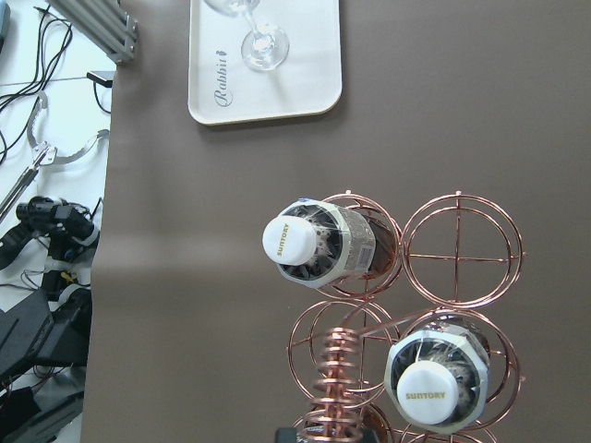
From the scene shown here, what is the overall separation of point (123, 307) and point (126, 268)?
0.055 meters

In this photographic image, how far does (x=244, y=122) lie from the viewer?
1.987ft

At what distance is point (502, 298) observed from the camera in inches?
19.81

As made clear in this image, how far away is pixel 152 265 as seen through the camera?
1.977 ft

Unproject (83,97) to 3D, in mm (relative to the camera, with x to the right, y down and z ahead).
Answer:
(-393, -235, 794)

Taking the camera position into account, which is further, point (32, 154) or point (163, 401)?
point (32, 154)

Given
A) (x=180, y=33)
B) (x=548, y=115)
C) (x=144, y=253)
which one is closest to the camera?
(x=548, y=115)

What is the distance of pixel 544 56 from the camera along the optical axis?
0.534 meters

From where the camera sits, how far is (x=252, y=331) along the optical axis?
560mm

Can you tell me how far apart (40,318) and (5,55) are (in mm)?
575

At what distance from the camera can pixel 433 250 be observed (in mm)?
528

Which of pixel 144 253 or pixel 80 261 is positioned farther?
pixel 80 261

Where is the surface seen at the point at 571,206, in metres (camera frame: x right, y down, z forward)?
(0.323, -0.021, 0.502)

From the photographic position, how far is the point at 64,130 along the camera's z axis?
0.789 metres

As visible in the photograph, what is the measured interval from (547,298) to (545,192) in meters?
0.125

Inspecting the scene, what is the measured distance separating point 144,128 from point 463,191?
0.456m

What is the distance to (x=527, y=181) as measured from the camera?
20.35 inches

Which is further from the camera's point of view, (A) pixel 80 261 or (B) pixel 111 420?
(A) pixel 80 261

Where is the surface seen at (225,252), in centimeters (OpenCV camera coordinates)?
(-9.5, 3.9, 58.4)

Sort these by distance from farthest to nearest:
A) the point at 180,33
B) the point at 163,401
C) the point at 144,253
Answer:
the point at 180,33, the point at 144,253, the point at 163,401

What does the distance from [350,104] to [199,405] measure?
445mm

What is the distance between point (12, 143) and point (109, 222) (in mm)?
361

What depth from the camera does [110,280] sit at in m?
0.609
